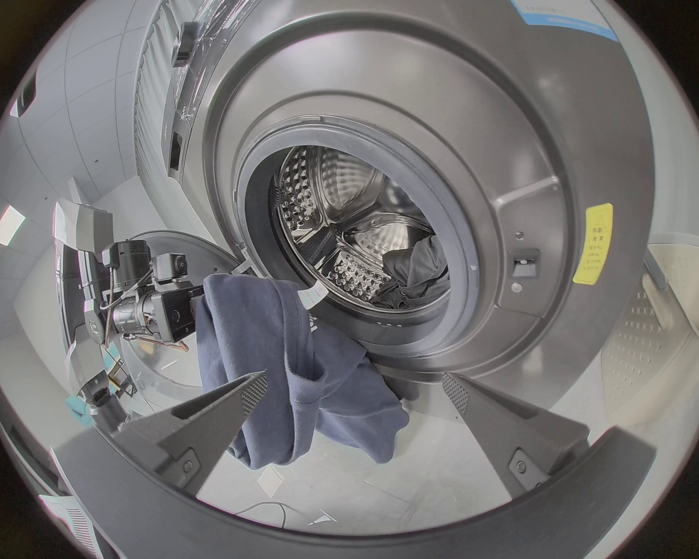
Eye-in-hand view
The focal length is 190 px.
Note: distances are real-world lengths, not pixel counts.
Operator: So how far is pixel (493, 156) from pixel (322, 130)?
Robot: They're about 0.110 m apart.
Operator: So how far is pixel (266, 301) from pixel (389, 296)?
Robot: They're about 0.283 m apart.
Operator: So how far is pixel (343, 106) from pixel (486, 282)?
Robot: They're about 0.160 m apart.
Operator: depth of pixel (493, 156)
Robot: The camera is 0.076 m from pixel (493, 156).
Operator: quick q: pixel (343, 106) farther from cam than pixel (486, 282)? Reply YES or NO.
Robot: NO
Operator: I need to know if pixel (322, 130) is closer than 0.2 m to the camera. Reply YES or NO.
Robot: YES
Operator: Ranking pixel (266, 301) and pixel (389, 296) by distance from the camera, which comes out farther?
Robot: My answer is pixel (389, 296).
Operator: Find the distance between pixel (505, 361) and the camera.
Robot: Around 0.156 m.
